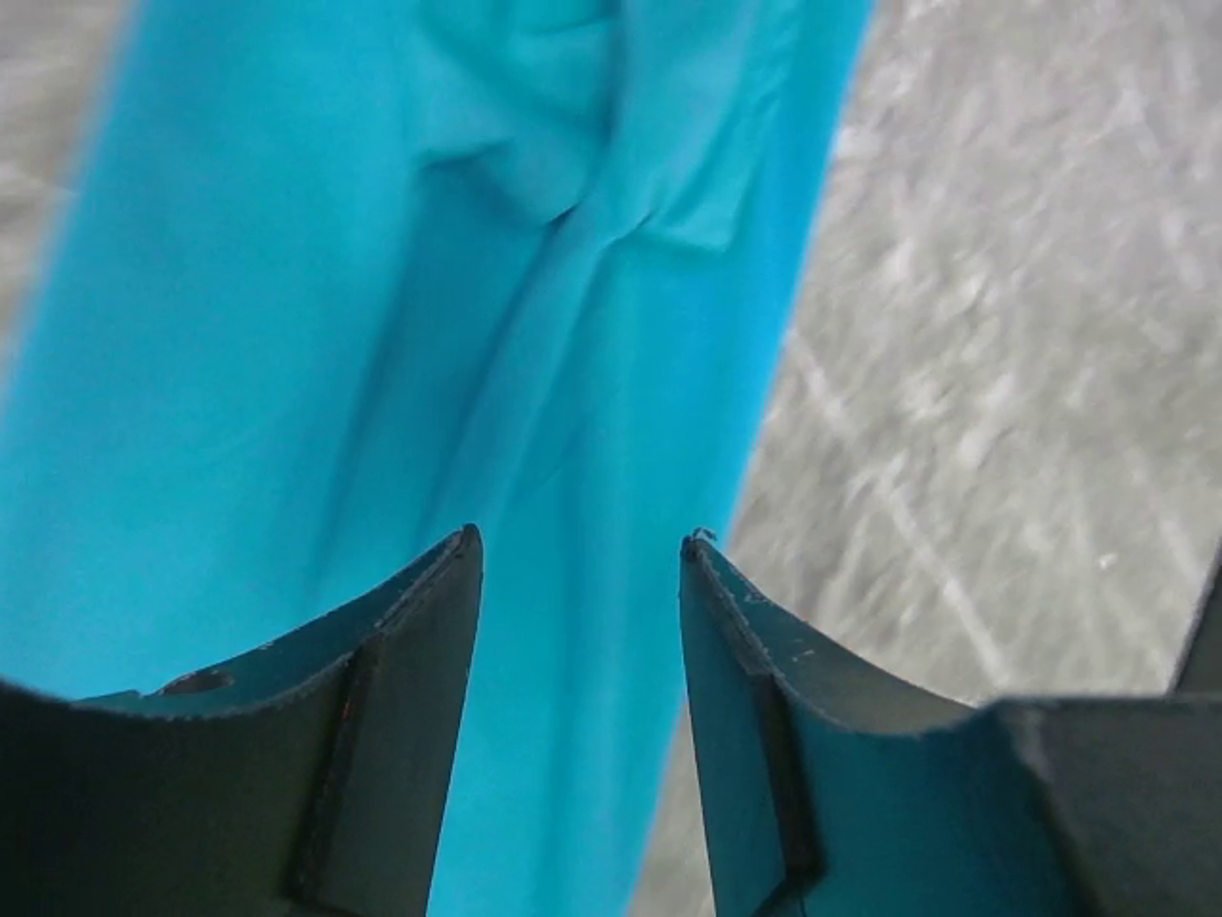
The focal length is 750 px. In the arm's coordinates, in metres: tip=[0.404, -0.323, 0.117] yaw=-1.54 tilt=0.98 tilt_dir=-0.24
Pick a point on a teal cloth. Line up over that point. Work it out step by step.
Teal cloth: pixel (409, 272)
Going straight down, the gripper lands at: (480, 530)
Offset right in the picture: about -0.025 m
Offset up in the picture: about 0.081 m
Picture right, in the arm's axes = (cos(yaw), sin(yaw)) = (cos(-1.54), sin(-1.54)) = (0.031, -1.000)
Picture up, in the arm's axes = (-sin(yaw), cos(yaw)) = (1.000, 0.031)
Move = offset right * picture right + offset up * picture up = -0.025 * (0.031, -1.000) + 0.081 * (1.000, 0.031) = (0.080, 0.028) m
Goal = tip + move = (0.404, -0.323) + (0.080, 0.028) = (0.484, -0.295) m
Distance to move = sqrt(0.080^2 + 0.028^2) = 0.085 m
Already lined up (within 0.02 m)? 0.085 >= 0.02, so no
